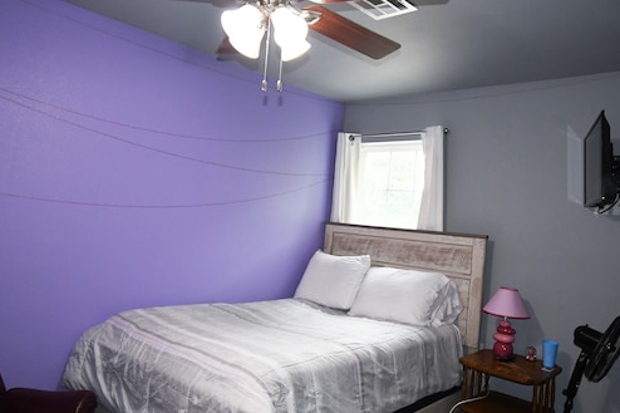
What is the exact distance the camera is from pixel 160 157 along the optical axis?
10.9ft

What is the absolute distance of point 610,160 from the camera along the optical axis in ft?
8.23

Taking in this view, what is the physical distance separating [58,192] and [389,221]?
2589 millimetres

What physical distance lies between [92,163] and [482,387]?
3.06m

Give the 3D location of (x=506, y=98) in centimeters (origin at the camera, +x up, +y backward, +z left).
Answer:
(81, -349, -148)

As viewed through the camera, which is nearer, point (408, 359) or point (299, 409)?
point (299, 409)

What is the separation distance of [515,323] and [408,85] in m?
2.00

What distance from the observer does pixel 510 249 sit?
3.39 m

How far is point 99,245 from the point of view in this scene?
306 centimetres

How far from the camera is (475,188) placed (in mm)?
3637

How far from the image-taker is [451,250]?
140 inches

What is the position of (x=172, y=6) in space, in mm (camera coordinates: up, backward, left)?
(1146, -2792, 786)

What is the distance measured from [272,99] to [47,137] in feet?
5.73

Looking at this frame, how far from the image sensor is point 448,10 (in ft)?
7.91

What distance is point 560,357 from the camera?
3090mm

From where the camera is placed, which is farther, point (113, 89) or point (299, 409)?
point (113, 89)

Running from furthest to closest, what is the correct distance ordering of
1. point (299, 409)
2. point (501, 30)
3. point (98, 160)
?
point (98, 160) → point (501, 30) → point (299, 409)

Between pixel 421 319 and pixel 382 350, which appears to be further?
pixel 421 319

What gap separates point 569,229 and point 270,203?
90.1 inches

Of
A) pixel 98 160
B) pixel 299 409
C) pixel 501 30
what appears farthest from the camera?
pixel 98 160

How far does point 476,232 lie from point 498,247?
22 cm

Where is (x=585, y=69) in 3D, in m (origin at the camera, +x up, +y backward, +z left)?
(0.89, -3.00, -1.80)

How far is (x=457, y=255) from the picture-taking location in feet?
11.5
